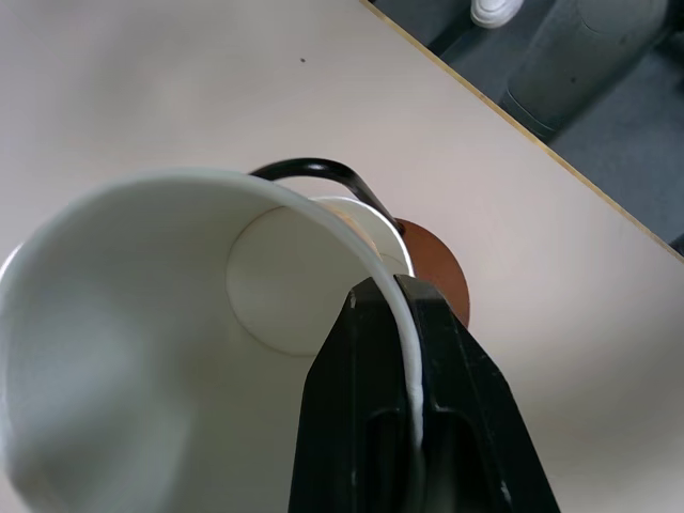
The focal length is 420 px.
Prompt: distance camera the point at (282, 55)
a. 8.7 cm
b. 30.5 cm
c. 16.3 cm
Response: b. 30.5 cm

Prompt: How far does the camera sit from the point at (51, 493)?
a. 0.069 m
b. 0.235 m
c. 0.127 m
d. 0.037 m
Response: a. 0.069 m

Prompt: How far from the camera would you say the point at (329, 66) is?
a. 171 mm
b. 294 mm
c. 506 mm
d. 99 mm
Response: b. 294 mm

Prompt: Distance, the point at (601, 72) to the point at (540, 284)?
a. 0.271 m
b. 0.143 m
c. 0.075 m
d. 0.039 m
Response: a. 0.271 m

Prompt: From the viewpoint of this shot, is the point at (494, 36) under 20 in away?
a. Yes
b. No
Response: b. No

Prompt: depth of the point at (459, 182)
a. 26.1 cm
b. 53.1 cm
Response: a. 26.1 cm

